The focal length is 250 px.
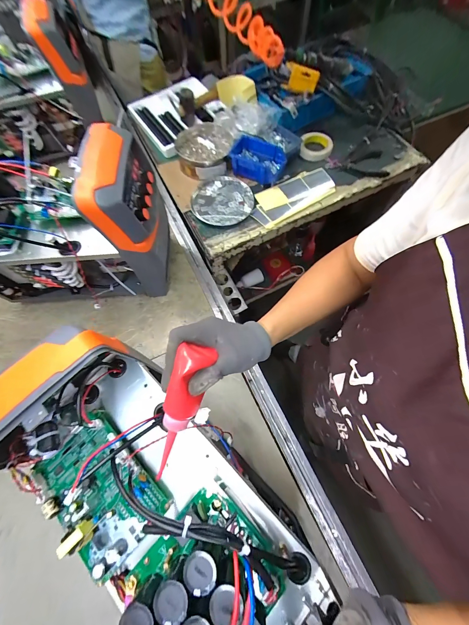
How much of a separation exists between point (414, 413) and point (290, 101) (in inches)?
41.41

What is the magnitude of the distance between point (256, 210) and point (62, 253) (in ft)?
1.749

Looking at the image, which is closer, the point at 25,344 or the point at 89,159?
the point at 89,159

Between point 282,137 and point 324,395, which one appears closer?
point 324,395

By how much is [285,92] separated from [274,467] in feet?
3.759

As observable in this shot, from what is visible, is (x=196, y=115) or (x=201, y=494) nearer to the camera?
(x=201, y=494)

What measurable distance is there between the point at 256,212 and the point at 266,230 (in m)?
0.082

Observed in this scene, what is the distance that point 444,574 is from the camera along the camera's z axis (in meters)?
0.196

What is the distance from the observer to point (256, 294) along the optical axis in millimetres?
1112

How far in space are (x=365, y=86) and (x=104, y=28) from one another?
3.273ft

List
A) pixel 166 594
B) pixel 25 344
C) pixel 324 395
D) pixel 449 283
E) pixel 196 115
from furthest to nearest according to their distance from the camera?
1. pixel 196 115
2. pixel 25 344
3. pixel 324 395
4. pixel 166 594
5. pixel 449 283

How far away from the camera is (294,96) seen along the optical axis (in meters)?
0.863

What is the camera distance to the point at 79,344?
0.972ft

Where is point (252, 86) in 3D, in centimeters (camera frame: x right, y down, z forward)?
(6.8, -84.7, 94.1)

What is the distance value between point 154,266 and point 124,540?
18.65 inches

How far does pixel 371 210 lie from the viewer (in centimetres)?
106.6

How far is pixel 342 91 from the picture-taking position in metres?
0.912

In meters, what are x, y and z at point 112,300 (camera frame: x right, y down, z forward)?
(-0.335, -0.032, 0.688)

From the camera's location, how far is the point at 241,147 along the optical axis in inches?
32.83

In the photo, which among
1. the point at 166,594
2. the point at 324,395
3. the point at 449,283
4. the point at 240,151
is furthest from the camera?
the point at 240,151

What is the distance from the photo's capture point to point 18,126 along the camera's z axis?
2.594 feet

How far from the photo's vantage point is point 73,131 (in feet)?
2.896

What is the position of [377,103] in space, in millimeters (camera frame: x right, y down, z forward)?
(535, -779, 937)
